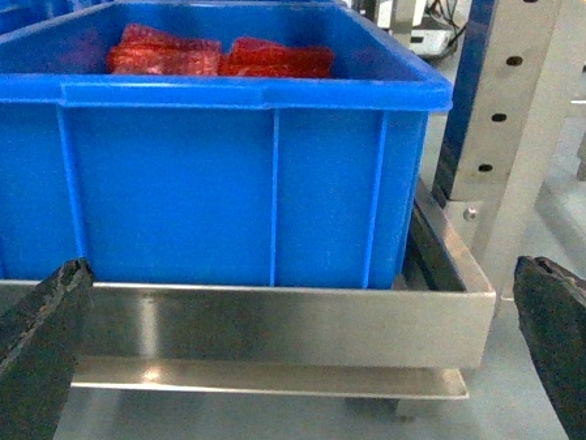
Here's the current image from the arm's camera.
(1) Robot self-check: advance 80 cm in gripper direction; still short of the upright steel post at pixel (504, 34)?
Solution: No
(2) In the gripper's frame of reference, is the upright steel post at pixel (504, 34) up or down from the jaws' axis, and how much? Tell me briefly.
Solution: The gripper should go 4.7 cm down.
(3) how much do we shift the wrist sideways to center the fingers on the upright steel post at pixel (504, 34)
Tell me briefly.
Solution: That's 18.1 cm right.
